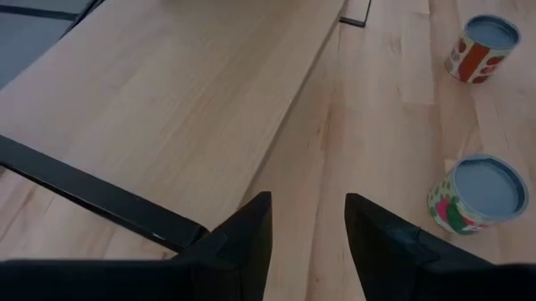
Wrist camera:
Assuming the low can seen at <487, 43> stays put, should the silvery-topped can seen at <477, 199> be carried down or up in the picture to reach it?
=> up
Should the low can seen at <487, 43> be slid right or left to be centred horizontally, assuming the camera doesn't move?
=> left
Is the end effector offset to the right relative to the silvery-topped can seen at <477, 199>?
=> no
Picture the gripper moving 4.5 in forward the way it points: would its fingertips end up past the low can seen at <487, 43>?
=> no
